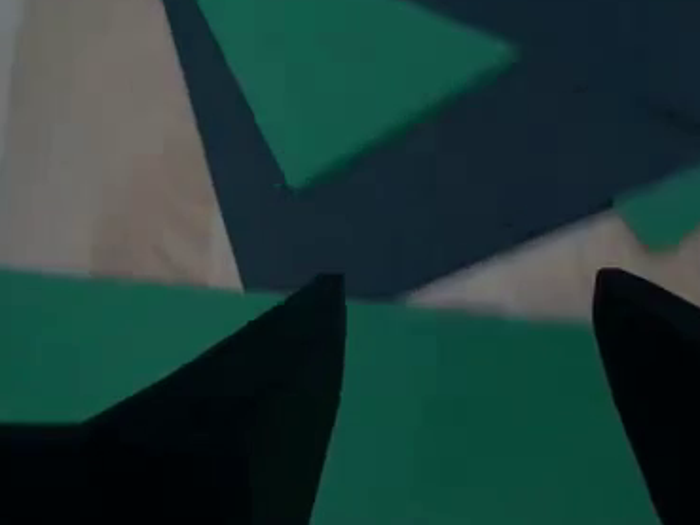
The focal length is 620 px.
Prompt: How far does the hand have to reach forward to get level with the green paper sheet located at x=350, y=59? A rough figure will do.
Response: 9cm

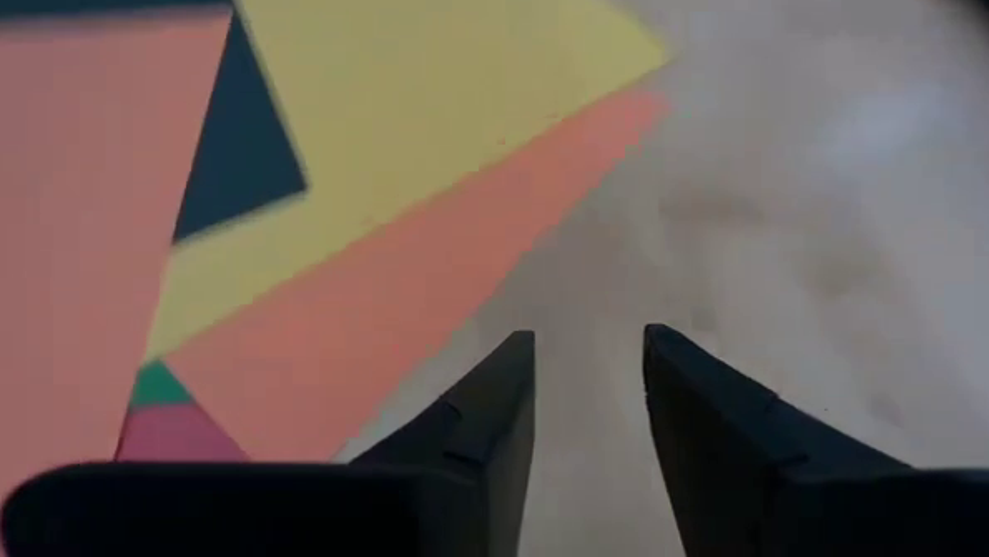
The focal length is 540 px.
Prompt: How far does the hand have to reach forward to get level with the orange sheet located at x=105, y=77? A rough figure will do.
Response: 20cm

